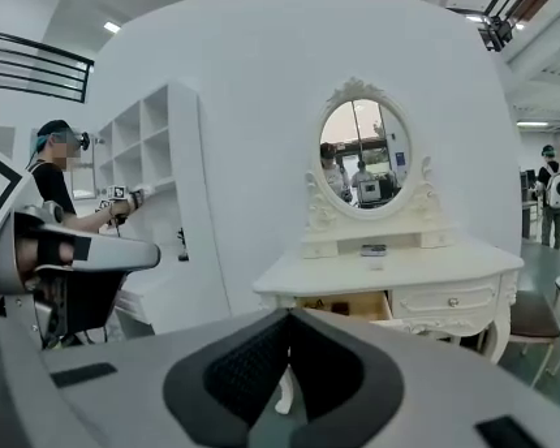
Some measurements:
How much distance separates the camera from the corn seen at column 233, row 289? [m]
not in view
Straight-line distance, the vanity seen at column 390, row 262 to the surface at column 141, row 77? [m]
2.378
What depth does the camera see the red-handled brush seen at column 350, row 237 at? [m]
not found
